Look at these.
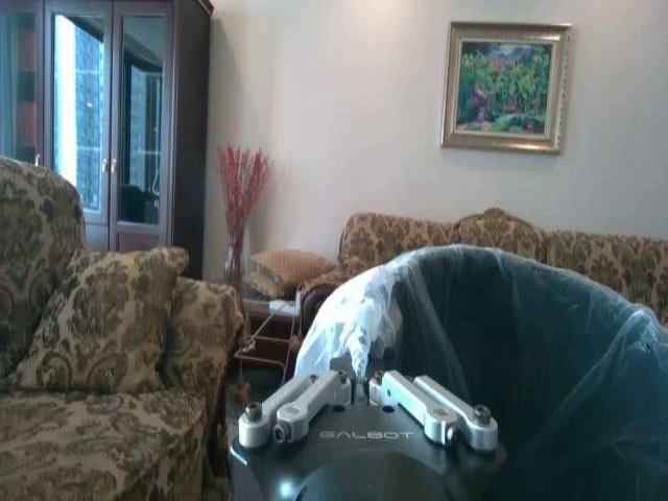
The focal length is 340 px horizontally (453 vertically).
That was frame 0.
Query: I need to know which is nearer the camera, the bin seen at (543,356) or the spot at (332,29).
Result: the bin seen at (543,356)
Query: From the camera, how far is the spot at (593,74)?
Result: approx. 2.32 meters
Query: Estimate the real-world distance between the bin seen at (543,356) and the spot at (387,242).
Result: approx. 1.97 meters
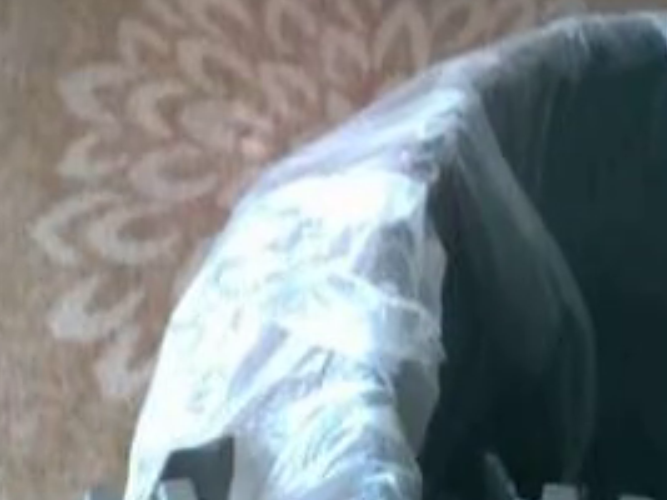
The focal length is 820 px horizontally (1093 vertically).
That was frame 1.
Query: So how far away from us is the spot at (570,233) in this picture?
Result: approx. 0.25 meters
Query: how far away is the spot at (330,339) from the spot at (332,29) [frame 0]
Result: approx. 2.66 meters
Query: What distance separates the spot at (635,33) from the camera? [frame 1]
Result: approx. 0.24 meters
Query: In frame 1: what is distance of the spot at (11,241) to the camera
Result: approx. 0.52 meters
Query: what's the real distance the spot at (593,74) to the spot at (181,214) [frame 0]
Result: approx. 2.96 meters
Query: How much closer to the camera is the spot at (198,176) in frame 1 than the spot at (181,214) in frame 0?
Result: 1.84 meters
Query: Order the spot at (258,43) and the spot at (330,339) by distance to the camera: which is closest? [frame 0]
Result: the spot at (330,339)
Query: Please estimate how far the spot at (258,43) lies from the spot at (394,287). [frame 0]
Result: approx. 2.76 meters
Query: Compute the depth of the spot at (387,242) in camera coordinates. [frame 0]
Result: approx. 2.20 meters
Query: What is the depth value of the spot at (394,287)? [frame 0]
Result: approx. 0.23 meters
